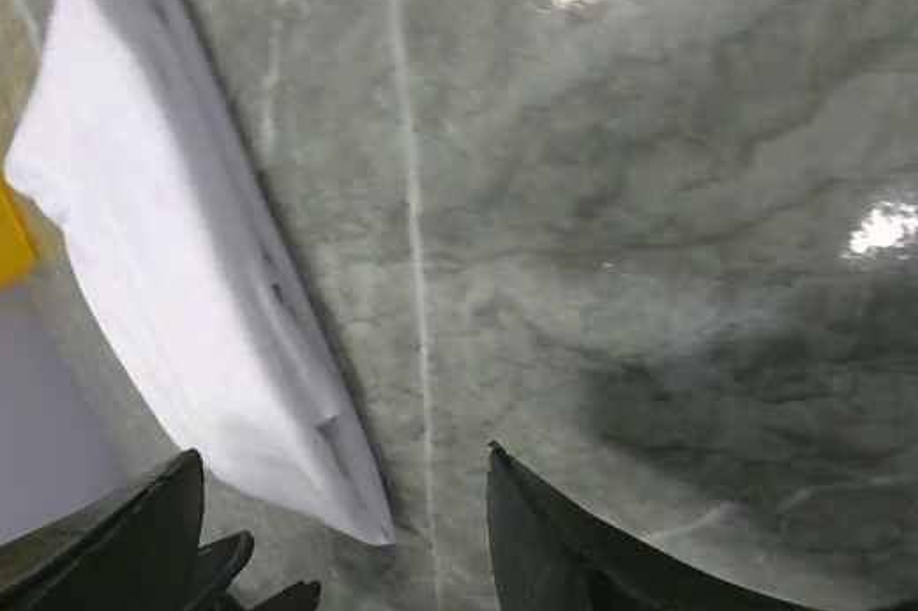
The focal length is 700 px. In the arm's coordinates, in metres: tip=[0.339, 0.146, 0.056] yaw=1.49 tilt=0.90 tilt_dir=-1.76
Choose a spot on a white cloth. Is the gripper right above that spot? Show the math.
White cloth: pixel (127, 149)
Where the gripper would land: (489, 377)
Gap right in the image ≈ -0.145 m
Gap up in the image ≈ 0.010 m
Image right, in the arm's axes = (cos(yaw), sin(yaw)) = (cos(1.49), sin(1.49)) = (0.081, 0.997)
Image up, in the arm's axes = (-sin(yaw), cos(yaw)) = (-0.997, 0.081)
Move = gap right × image right + gap up × image up = -0.145 × (0.081, 0.997) + 0.010 × (-0.997, 0.081) = (-0.022, -0.144) m
New position = tip + move = (0.339, 0.146) + (-0.022, -0.144) = (0.317, 0.002) m
Length of the move = √((-0.022)² + (-0.144)²) = 0.146 m
Lined up (within 0.02 m)? 0.146 ≥ 0.02, so no
